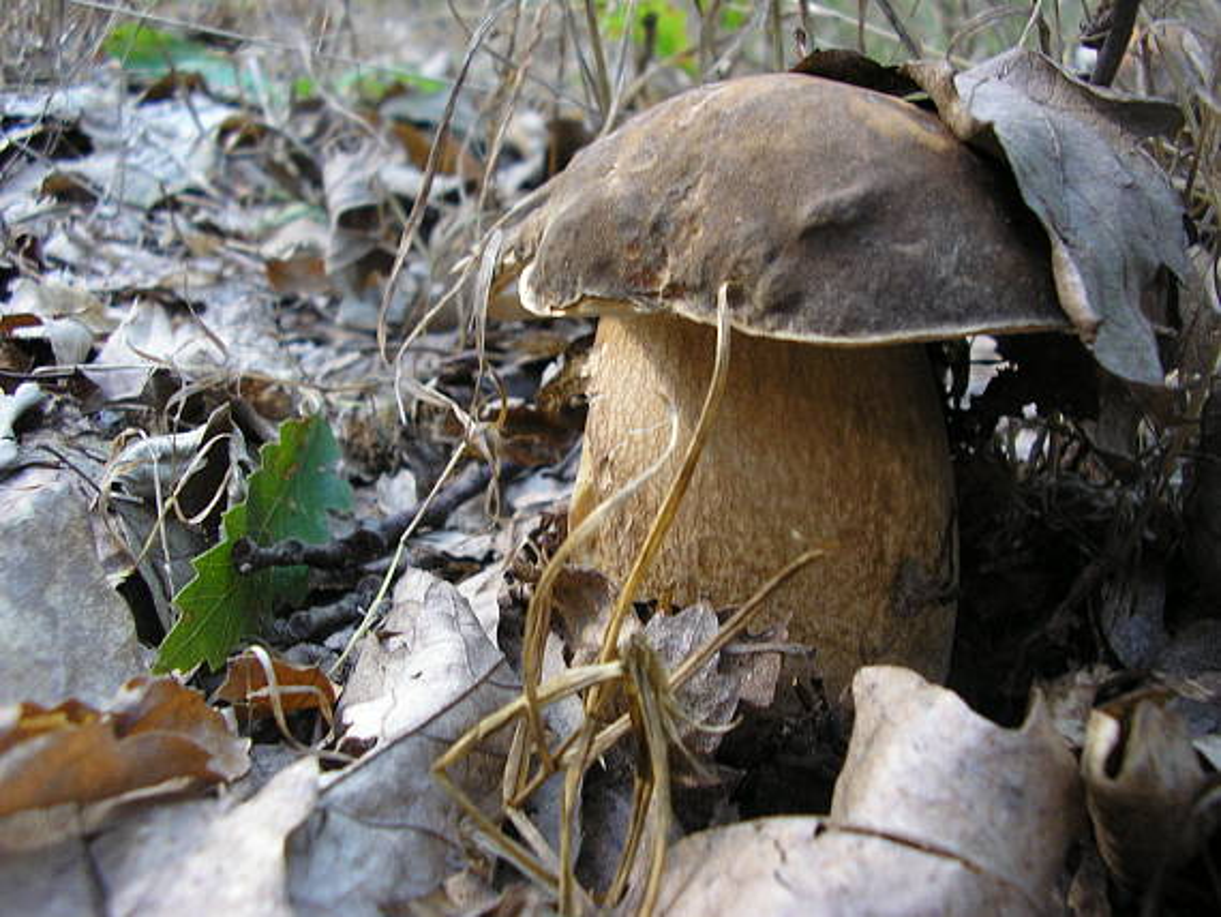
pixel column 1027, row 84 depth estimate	11.0 inches.
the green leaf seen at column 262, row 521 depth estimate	12.5 inches.
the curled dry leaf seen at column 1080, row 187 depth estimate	10.2 inches.
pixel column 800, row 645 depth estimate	11.1 inches.
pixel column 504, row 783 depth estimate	10.0 inches.
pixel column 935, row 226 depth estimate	10.0 inches.
